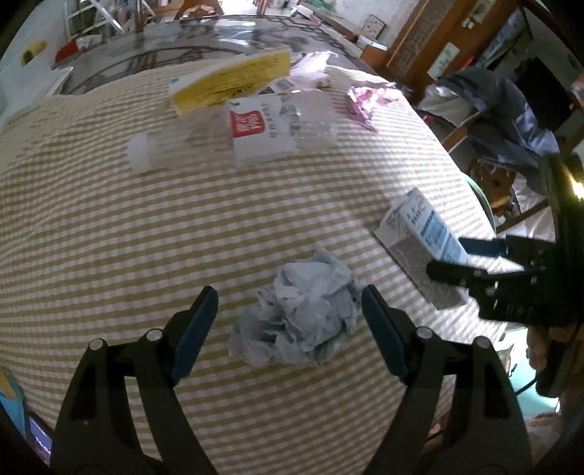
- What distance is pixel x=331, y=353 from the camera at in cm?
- about 12.1 cm
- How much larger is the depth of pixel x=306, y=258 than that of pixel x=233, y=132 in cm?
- about 3.0 cm
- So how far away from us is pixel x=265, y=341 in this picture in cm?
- about 12.7 cm
